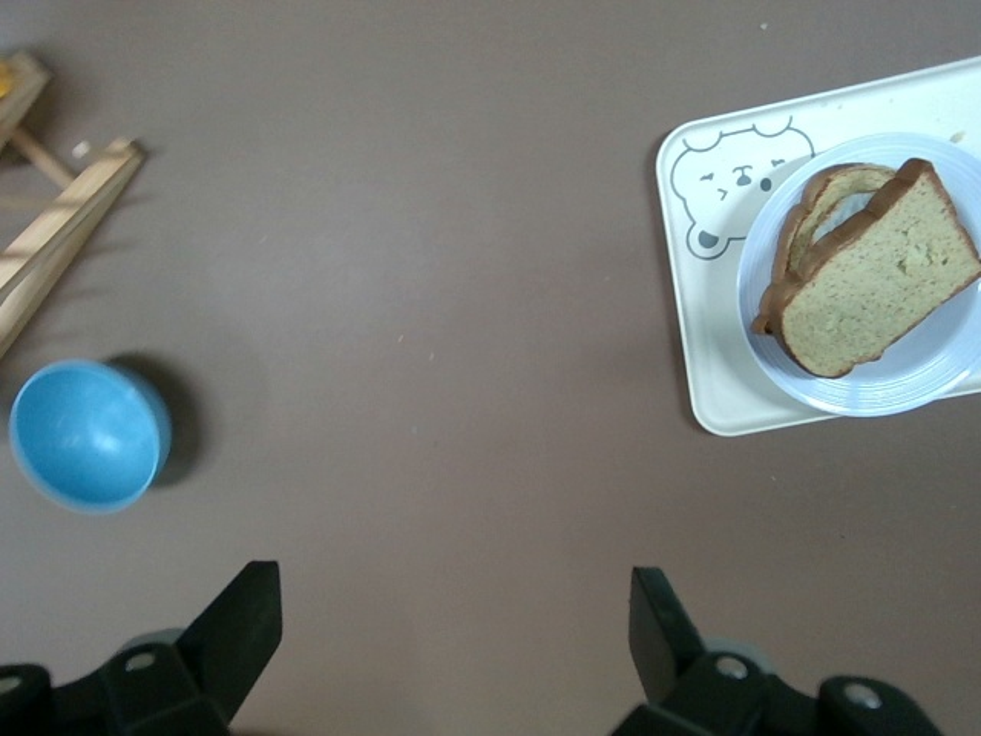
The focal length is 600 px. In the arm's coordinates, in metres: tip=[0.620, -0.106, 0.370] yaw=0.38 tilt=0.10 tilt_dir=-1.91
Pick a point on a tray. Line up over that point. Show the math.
Tray: pixel (721, 164)
Where the gripper would land: (512, 375)
Offset right in the picture ≈ 0.174 m
Offset up in the picture ≈ 0.175 m
Picture right, in the arm's axes = (cos(yaw), sin(yaw)) = (cos(0.38), sin(0.38)) = (0.929, 0.371)
Picture up, in the arm's axes = (-sin(yaw), cos(yaw)) = (-0.371, 0.929)
Move = offset right * picture right + offset up * picture up = 0.174 * (0.929, 0.371) + 0.175 * (-0.371, 0.929) = (0.097, 0.227) m
Goal = tip + move = (0.620, -0.106) + (0.097, 0.227) = (0.717, 0.121) m
Distance to move = sqrt(0.097^2 + 0.227^2) = 0.247 m
Lined up before the move (within 0.02 m)? 0.247 >= 0.02, so no
